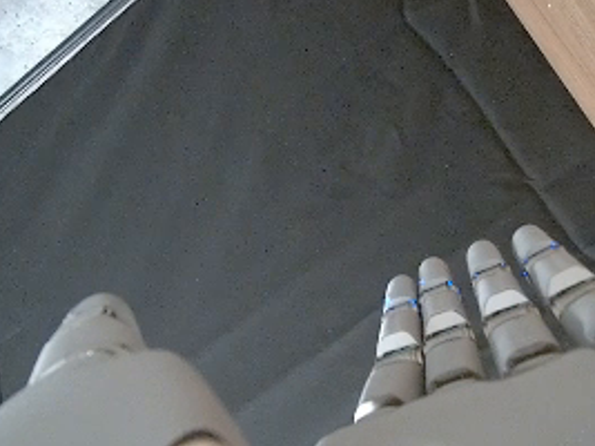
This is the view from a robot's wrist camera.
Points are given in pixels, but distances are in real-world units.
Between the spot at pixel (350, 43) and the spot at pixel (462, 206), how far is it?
The distance from the spot at pixel (462, 206) to the spot at pixel (350, 43) is 26.9 centimeters.
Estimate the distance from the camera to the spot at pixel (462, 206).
The spot at pixel (462, 206) lies at roughly 52.2 centimeters from the camera.
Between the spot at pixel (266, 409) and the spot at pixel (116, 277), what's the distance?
The Euclidean distance from the spot at pixel (266, 409) to the spot at pixel (116, 277) measures 30.1 centimeters.
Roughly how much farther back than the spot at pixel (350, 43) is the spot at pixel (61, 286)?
Along the optical axis, the spot at pixel (61, 286) lies beyond the spot at pixel (350, 43) by 12.1 centimeters.
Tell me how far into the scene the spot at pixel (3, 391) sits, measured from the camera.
In this image, the depth of the spot at pixel (3, 391) is roughly 78.0 centimeters.
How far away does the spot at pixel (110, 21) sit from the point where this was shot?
Measured from the camera, the spot at pixel (110, 21) is 93.8 centimeters away.
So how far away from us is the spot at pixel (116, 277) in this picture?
The depth of the spot at pixel (116, 277) is 74.1 centimeters.
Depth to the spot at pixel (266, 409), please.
The estimated depth of the spot at pixel (266, 409) from the camera is 56.4 centimeters.
